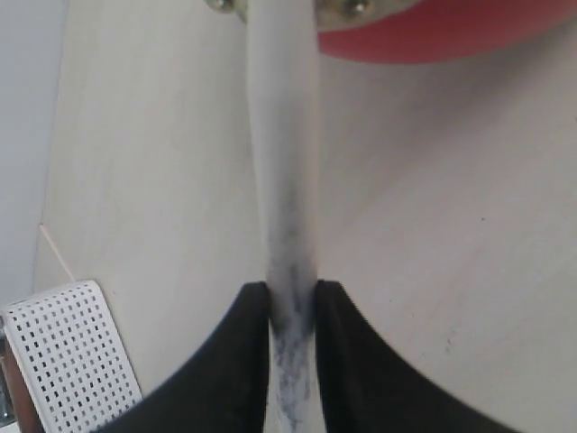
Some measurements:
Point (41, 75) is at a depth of 38.6 cm.
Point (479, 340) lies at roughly 19.0 cm from the camera.
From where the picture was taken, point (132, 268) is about 40.0 cm away.
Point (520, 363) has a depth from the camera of 18.1 cm.
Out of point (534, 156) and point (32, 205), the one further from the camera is point (32, 205).
